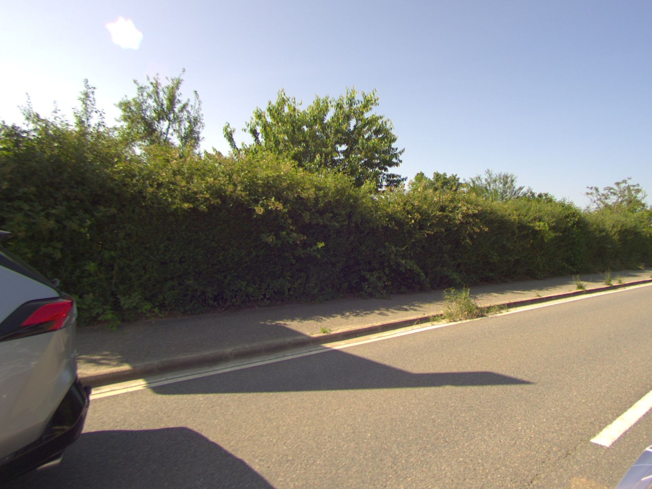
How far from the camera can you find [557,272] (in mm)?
18510

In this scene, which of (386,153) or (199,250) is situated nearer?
(199,250)

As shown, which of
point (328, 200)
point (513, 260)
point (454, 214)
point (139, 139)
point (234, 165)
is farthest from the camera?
point (513, 260)

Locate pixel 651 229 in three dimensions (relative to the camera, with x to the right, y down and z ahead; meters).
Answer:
(23.01, -1.03, 30.05)

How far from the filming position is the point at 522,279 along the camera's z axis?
16.1m

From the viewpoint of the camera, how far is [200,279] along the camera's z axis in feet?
27.1

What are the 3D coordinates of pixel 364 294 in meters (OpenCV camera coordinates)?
(0.96, 1.20, 10.54)

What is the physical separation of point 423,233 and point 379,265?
202 cm

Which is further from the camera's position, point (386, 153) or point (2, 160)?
point (386, 153)

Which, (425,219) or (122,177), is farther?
(425,219)

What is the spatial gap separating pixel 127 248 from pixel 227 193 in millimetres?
2101

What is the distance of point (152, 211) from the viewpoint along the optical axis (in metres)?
7.59

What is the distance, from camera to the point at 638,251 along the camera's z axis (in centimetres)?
2638

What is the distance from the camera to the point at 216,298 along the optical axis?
342 inches

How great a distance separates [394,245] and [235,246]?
4.94 meters

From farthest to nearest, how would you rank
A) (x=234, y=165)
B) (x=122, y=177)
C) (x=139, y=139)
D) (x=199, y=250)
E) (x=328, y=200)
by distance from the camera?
(x=139, y=139)
(x=328, y=200)
(x=234, y=165)
(x=199, y=250)
(x=122, y=177)

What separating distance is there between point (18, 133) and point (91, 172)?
4.27 ft

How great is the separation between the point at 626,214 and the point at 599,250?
7.79 meters

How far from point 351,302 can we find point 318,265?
1189 millimetres

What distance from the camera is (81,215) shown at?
22.4ft

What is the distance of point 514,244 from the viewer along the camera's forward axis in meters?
15.8

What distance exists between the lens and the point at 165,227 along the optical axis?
7.79m

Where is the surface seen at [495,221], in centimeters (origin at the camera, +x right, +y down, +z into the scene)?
(608, -80, 1523)
